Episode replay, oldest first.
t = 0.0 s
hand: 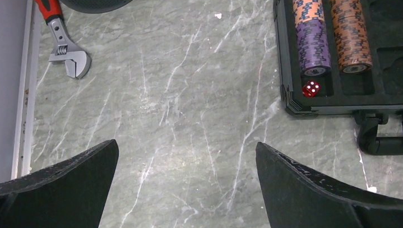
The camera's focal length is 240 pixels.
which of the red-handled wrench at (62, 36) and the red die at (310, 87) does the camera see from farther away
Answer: red-handled wrench
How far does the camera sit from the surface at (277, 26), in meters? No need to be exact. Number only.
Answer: 0.38
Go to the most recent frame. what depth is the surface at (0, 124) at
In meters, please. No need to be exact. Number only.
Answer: 0.40
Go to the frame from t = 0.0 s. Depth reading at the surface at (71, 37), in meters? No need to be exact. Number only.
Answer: 0.42
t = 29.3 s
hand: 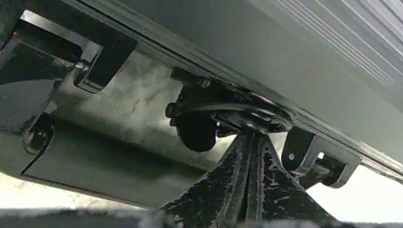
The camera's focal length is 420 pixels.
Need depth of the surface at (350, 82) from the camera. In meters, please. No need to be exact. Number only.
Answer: 0.10
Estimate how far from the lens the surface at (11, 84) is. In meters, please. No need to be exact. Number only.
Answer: 0.12
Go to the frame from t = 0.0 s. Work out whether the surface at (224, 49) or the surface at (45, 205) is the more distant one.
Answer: surface at (224, 49)
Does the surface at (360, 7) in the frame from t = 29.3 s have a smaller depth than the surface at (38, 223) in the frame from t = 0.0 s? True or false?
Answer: False.
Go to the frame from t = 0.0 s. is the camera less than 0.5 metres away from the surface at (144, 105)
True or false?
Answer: True.
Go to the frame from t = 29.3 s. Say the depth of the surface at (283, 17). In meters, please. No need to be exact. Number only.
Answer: 0.08
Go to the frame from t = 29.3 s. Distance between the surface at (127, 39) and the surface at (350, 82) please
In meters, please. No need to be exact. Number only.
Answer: 0.06
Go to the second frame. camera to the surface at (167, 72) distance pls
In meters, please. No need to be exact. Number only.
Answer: 0.18
